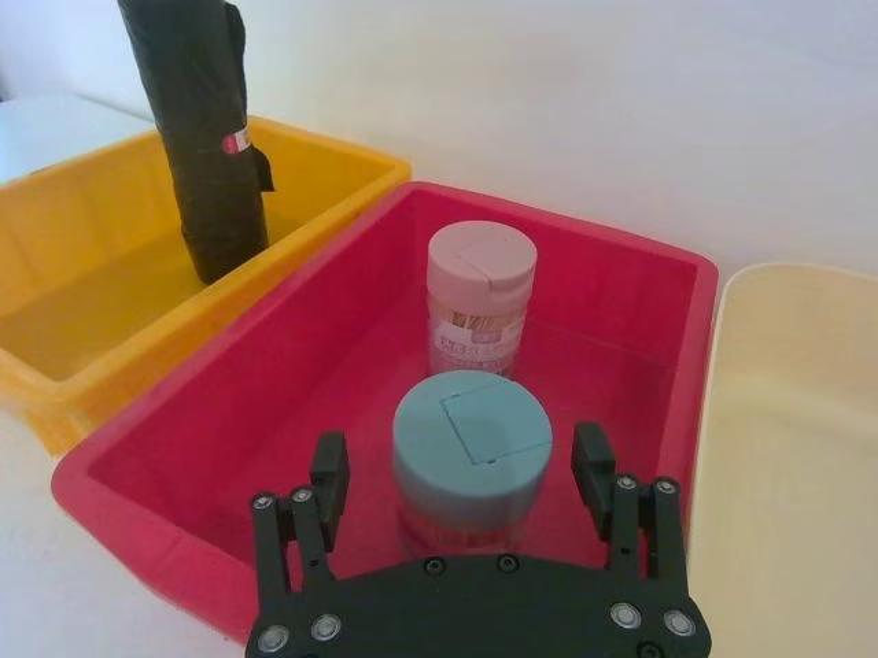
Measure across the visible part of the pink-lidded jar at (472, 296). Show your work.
True size ≈ 4.7 cm
Opposite edges: (428, 296), (530, 298)
Size in the image = √((530 − 428)² + (298 − 296)²) = 102 px
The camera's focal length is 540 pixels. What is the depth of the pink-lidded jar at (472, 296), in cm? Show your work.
Distance = focal length × true size ÷ size in the image = 540 × 4.7 ÷ 102 = 24.9 cm
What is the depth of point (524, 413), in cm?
17.1
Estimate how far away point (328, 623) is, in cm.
10.1
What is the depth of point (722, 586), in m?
0.221
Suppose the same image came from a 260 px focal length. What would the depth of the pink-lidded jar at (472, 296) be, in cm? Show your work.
Distance = focal length × true size ÷ size in the image = 260 × 4.7 ÷ 102 = 12.0 cm
